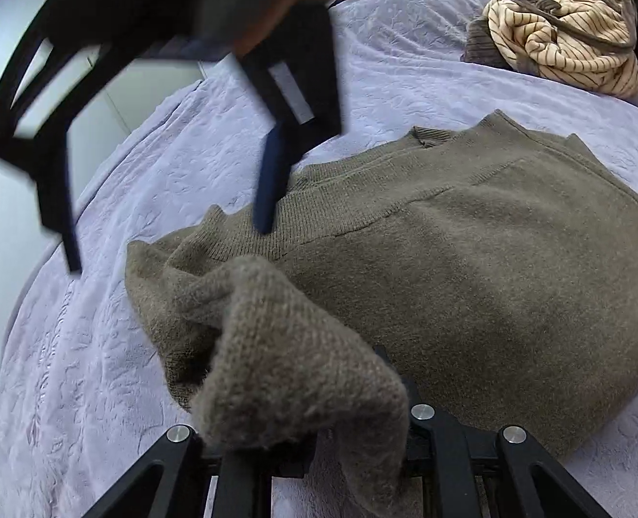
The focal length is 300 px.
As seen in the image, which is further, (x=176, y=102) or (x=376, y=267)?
(x=176, y=102)

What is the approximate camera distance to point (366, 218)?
196 millimetres

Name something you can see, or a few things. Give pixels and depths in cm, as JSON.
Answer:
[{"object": "bed", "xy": [102, 383], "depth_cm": 18.0}, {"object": "olive sweater", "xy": [466, 276], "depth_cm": 15.2}]

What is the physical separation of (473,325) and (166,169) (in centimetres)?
48.3

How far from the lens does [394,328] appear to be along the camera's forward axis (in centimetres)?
14.7

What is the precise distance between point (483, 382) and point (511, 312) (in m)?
0.040

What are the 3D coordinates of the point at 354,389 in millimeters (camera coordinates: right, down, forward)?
(8, 29, 63)

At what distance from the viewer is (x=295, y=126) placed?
0.477 ft

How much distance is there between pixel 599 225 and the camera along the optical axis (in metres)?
0.148

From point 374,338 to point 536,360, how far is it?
3.38 inches

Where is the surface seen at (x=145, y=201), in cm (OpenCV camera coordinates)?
(-24.5, -8.3, 36.8)

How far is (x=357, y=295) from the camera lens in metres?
0.165

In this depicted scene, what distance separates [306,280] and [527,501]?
15.4cm

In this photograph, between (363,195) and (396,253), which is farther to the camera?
(363,195)

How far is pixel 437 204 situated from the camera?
19.7 centimetres

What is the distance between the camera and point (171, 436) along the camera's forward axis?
0.063 metres

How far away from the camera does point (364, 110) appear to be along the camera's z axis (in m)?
0.366

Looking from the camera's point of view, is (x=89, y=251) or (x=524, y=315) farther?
(x=89, y=251)
